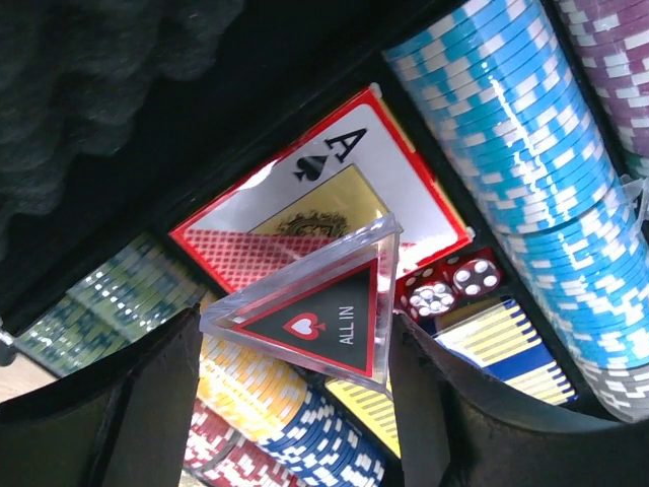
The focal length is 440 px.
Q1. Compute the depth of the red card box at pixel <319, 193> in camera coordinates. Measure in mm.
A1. 148mm.

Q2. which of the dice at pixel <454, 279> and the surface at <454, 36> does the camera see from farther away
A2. The dice at pixel <454, 279>.

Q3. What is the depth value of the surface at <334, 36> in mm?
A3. 112mm.

